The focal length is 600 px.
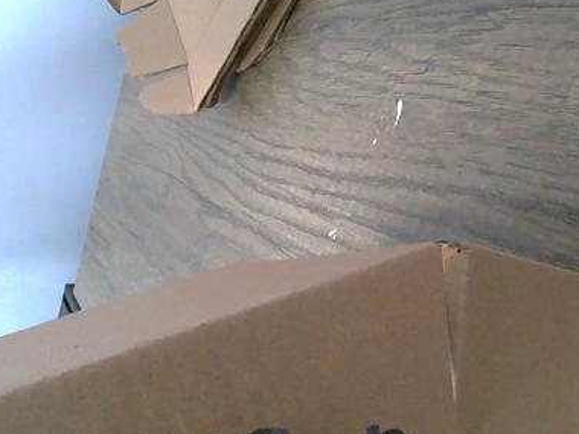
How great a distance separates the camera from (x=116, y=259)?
1.918ft

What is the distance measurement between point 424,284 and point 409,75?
0.488 feet

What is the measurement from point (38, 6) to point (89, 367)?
0.69 meters

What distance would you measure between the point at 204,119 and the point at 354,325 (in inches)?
13.88

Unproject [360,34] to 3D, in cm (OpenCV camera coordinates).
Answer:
(3.5, -8.8, 29.1)

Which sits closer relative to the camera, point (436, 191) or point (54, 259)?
point (436, 191)

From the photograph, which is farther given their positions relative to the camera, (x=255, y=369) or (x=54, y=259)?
(x=54, y=259)

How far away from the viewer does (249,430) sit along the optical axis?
102mm

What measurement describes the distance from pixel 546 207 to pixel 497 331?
65mm

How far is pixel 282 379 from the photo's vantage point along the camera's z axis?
4.21 inches

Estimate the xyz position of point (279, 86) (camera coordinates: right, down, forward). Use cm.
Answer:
(-0.6, -7.7, 35.5)

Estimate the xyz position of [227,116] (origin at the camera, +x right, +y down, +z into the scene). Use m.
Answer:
(-0.042, -0.068, 0.412)

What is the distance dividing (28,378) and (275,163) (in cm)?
26.0

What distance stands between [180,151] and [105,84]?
30.5 centimetres

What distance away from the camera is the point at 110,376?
0.09 m

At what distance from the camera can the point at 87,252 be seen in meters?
0.70

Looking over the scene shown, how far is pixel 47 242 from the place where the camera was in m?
0.75

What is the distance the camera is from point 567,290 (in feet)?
0.49

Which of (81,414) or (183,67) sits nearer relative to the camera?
(81,414)

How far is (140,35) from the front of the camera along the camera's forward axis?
46.3 centimetres

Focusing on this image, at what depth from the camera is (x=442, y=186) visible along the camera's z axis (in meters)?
0.22

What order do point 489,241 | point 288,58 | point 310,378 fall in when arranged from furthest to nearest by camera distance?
point 288,58
point 489,241
point 310,378

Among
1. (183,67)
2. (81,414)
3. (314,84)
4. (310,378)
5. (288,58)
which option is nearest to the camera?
(81,414)
